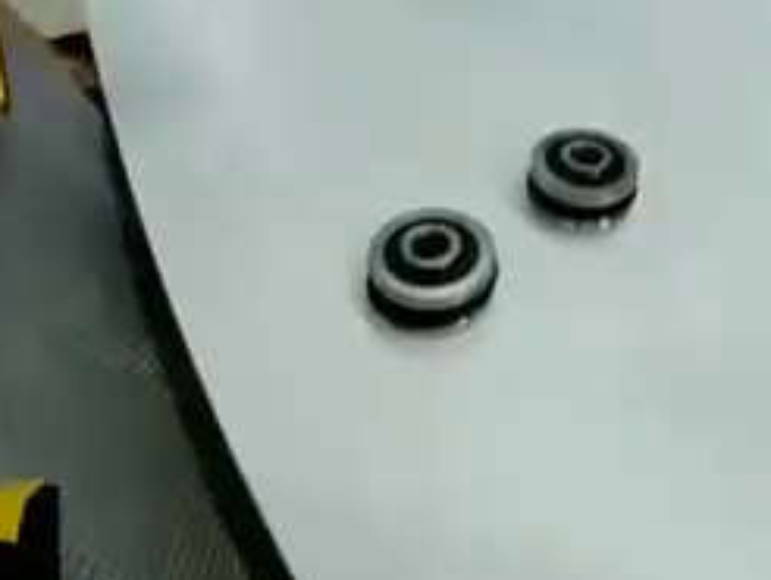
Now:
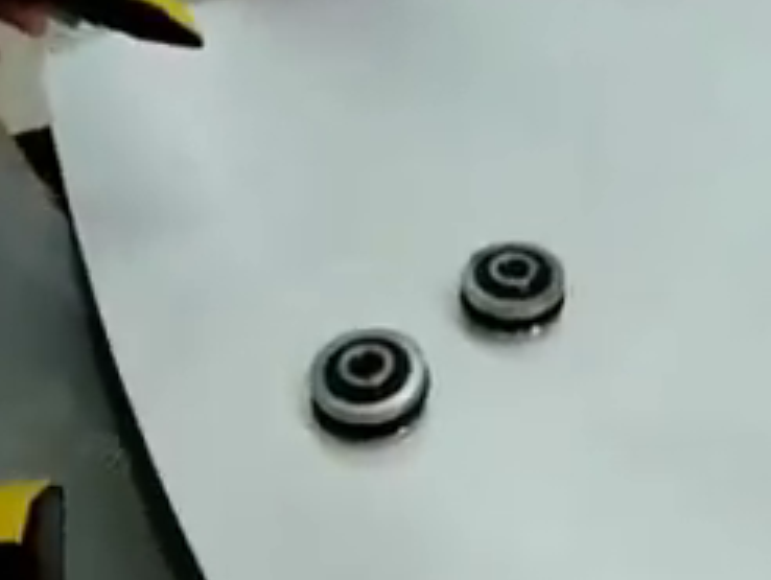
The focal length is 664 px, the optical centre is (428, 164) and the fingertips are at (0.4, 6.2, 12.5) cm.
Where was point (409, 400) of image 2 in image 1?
[475, 287]
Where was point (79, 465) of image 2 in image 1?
[104, 377]
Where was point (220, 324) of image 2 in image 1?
[266, 209]
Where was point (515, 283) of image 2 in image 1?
[587, 170]
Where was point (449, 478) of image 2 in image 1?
[510, 378]
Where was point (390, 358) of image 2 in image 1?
[456, 240]
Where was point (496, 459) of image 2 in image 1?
[566, 356]
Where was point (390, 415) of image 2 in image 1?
[453, 301]
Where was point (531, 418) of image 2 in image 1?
[595, 321]
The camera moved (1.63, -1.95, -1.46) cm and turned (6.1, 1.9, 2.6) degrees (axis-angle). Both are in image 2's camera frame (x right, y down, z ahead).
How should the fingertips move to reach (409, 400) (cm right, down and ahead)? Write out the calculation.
Same point in image 1: (475, 287)
Lens distortion: small
Without the rotation = (475, 287) rotated by (-6.1, -1.9, -2.6) degrees = (461, 360)
Disparity in x = 461 - 409 = 52 px
Pixels from centre = 461 - 428 = 33 px
Depth = (focal length * move right - pixels from centre * move ahead) / disparity = (664 * 1.63 - 33 * (-1.46)) / 52 = (1082.32 - (-48.18)) / 52 = 1130.5 / 52 = 21.7 cm
Right of the camera ~ -0.6 cm
Down from the camera ~ 8.1 cm
Offset = (right, down, depth) - fingertips = (-0.6, 8.1, 21.7) - (0.4, 6.2, 12.5) = (-1.0, 1.9, 9.2) cm
If I closed now, would that point be between the fingertips? no
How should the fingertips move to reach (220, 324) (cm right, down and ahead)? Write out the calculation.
Same point in image 1: (266, 209)
Lens distortion: too large to triangulate
Depth by eye ~ 26.9 cm
Right of the camera ~ -8.9 cm
Down from the camera ~ 6.9 cm
Offset = (right, down, depth) - fingertips = (-8.9, 6.9, 26.9) - (0.4, 6.2, 12.5) = (-9.3, 0.7, 14.4) cm
If I closed now, would that point be between the fingertips? no
